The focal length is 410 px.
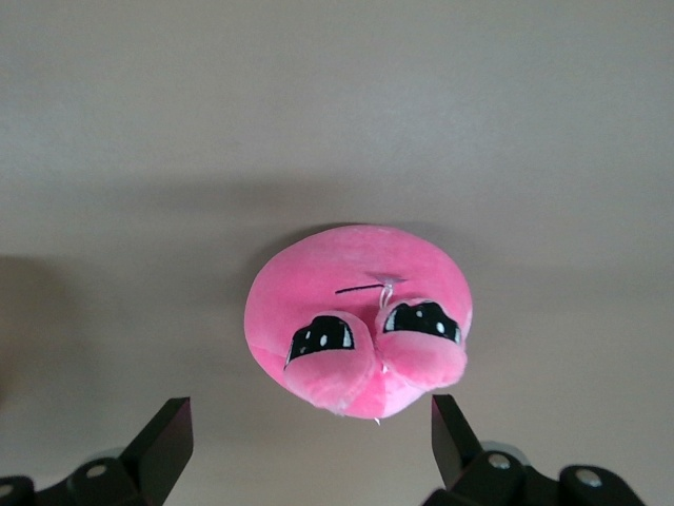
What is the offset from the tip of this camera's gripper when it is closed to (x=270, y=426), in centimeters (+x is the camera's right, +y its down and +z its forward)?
(-6.6, 13.1, 28.6)

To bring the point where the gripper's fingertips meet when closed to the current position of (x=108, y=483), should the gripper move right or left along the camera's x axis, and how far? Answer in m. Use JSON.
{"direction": "left", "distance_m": 0.046}

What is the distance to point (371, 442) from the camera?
45.4 centimetres

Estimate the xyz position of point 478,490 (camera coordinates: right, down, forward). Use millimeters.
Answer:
(32, 54, 92)

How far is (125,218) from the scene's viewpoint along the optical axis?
1.304 feet

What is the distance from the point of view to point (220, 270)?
0.409m

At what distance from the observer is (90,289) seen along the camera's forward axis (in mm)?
415

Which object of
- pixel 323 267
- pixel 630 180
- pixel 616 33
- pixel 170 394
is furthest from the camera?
pixel 170 394

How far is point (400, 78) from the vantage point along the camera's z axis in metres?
0.364

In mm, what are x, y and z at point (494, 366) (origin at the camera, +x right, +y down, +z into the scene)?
(164, 118, 430)

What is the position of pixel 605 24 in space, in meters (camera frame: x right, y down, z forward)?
(0.231, -0.200, 0.352)

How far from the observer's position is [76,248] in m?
0.405

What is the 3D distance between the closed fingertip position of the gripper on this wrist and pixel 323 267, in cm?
14.5

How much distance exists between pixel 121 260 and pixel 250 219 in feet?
0.455

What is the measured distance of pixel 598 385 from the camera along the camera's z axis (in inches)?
17.08

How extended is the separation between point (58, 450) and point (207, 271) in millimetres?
283

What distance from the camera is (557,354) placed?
426 mm

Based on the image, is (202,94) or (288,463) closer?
(202,94)

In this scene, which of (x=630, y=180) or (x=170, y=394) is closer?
(x=630, y=180)

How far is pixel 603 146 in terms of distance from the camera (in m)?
0.376

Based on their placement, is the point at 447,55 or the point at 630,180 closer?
the point at 447,55

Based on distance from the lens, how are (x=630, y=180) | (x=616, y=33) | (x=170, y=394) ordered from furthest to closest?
(x=170, y=394) > (x=630, y=180) > (x=616, y=33)

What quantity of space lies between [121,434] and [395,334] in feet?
1.258

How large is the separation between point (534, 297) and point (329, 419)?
0.829 ft

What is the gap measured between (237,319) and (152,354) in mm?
102

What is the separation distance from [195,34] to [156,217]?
17.1cm

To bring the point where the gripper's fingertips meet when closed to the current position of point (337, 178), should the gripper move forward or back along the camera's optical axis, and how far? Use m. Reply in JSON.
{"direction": "forward", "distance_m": 0.222}
